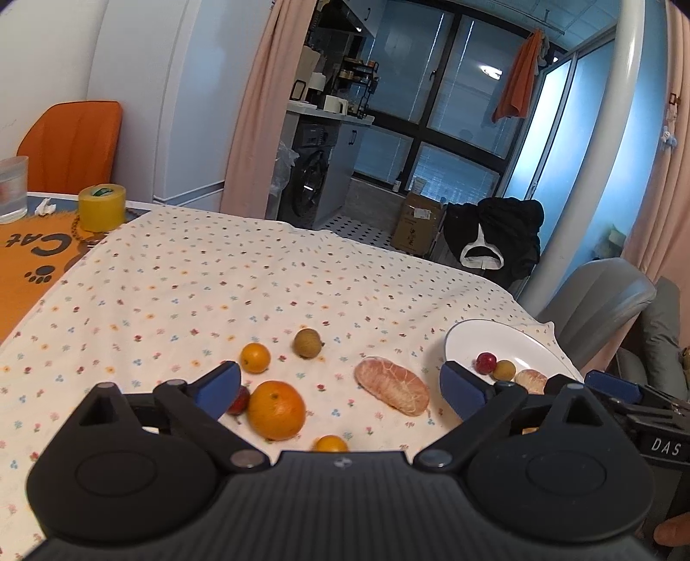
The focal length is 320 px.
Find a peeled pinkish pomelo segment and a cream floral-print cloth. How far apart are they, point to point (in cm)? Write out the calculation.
Peeled pinkish pomelo segment: pixel (393, 386), depth ≈ 27.5 cm
Cream floral-print cloth: pixel (258, 275), depth ≈ 38.5 cm
Gap across the image ≈ 18.0 cm
Depth gap = 38.5 - 27.5 = 11.0 cm
Distance = √(gap across the image² + depth gap²) = √(18.0² + 11.0²) = 21.1 cm
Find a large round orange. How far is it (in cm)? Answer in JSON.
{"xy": [275, 410], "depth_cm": 20.4}
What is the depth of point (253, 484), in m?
0.05
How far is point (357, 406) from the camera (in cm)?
26.4
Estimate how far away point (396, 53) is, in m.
2.27
